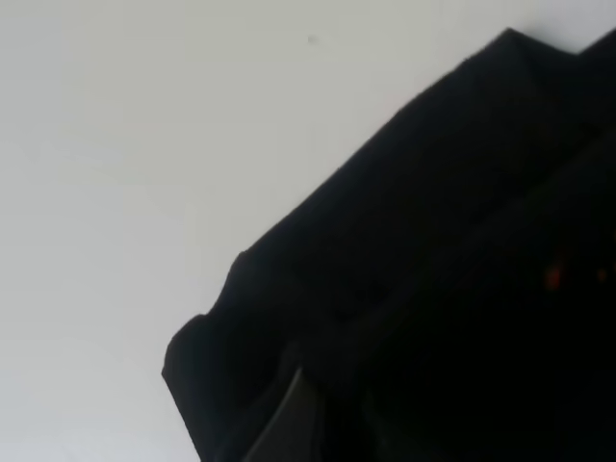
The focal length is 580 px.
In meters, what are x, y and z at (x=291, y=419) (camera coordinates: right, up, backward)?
(-0.004, -0.029, -0.093)

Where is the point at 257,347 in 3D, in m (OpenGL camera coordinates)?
(-0.023, -0.046, -0.238)

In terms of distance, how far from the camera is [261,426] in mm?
92

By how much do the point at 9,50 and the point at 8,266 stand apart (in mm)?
112

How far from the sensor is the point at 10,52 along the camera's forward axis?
11.79 inches

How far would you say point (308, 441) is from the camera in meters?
0.089

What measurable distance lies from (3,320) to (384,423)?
9.16 inches

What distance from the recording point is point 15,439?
0.838 ft

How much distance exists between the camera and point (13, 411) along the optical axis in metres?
0.259

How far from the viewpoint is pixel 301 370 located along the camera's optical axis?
11.1 cm

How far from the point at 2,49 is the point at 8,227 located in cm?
9.5

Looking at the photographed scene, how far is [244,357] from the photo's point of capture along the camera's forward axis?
9.34 inches

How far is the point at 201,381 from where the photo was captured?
238 millimetres

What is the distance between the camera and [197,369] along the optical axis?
9.44 inches

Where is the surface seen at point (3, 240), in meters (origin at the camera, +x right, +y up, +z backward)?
(-0.145, -0.003, -0.276)
